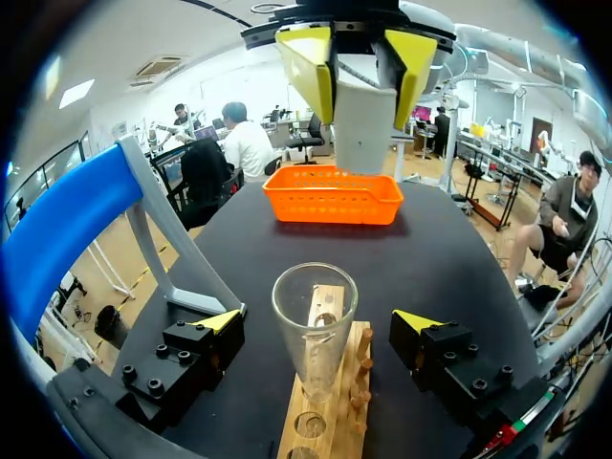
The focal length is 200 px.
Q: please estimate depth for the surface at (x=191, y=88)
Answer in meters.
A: 3.885 meters.
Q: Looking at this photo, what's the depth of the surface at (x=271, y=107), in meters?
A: 4.273 meters.
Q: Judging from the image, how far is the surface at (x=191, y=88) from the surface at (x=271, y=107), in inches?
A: 110.0 inches.
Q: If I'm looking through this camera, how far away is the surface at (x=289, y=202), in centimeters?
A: 41.9 centimeters.
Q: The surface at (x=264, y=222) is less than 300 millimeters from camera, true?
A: No.
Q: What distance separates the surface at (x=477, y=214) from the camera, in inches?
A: 71.9 inches.
